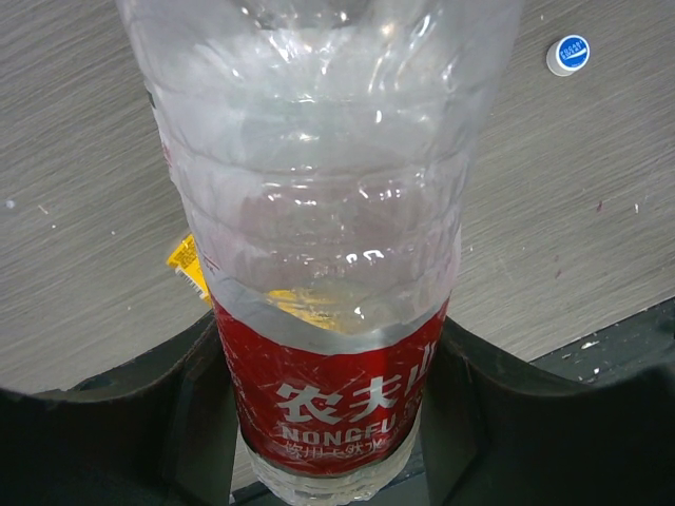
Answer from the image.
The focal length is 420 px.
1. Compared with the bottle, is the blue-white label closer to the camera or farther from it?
farther
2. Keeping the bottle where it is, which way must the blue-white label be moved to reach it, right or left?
left
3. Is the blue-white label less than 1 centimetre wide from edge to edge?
no
